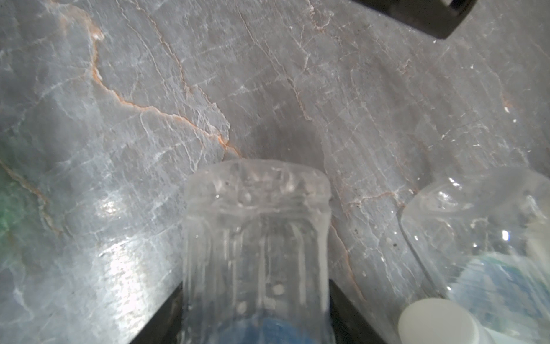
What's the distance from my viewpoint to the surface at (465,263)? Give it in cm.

About 17.5cm.

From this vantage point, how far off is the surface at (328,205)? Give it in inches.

About 5.6in.

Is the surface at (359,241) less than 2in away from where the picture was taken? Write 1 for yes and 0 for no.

0

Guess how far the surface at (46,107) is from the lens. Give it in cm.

About 9.9cm.

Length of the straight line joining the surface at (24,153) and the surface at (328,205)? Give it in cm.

About 17.7cm.

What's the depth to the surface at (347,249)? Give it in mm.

About 142mm.

